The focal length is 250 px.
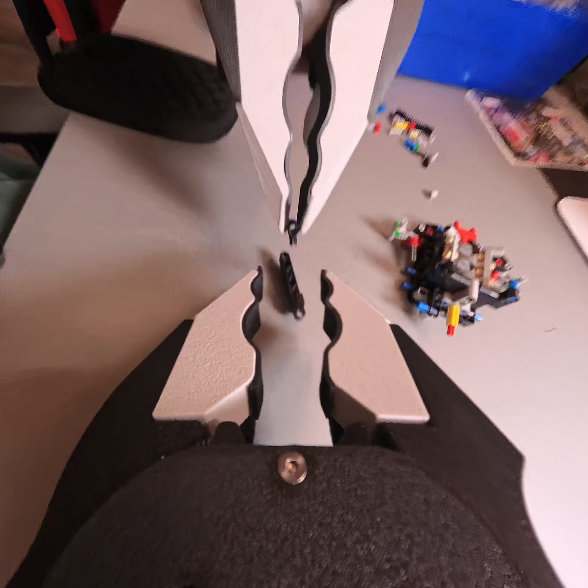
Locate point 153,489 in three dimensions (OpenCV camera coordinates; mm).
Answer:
(-26, 37, 46)

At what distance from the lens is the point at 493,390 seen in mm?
189

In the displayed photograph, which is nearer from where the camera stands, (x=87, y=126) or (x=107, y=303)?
(x=107, y=303)

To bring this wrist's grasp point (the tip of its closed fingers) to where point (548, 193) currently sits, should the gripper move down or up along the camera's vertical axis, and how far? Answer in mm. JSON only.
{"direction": "up", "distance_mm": 114}

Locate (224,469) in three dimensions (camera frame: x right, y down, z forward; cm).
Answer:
(-1.4, 3.5, 4.9)

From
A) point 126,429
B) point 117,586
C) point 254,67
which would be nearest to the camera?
point 117,586

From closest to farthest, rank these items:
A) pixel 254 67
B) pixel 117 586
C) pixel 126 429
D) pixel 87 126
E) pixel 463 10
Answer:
1. pixel 117 586
2. pixel 126 429
3. pixel 254 67
4. pixel 87 126
5. pixel 463 10

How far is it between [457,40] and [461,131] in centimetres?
12.8

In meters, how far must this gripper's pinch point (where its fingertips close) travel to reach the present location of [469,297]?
0.127

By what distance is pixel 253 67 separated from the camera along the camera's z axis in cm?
10.2

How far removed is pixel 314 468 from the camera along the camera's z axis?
50 mm

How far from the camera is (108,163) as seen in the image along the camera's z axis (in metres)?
0.218

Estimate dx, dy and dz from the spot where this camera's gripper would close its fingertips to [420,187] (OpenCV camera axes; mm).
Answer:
(143, -106, 125)

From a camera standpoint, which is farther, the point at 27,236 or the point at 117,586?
the point at 27,236

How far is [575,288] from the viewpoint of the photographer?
0.824 ft

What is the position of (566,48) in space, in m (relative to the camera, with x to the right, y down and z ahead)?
(0.388, -0.350, 0.351)

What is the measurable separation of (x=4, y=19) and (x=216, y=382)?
8.865 feet

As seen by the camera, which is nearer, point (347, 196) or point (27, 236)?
point (27, 236)

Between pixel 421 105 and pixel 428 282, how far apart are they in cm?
31.8

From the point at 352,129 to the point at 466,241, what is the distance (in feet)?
0.529

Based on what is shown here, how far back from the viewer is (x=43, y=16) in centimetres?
62.1

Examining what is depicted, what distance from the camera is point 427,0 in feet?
1.008

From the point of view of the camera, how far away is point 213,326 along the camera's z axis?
0.091 m

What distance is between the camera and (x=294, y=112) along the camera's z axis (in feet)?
0.979

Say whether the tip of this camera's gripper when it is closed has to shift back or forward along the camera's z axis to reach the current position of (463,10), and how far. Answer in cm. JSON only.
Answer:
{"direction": "forward", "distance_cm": 16.3}

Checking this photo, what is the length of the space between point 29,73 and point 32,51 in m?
0.212

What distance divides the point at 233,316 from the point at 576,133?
0.639 metres
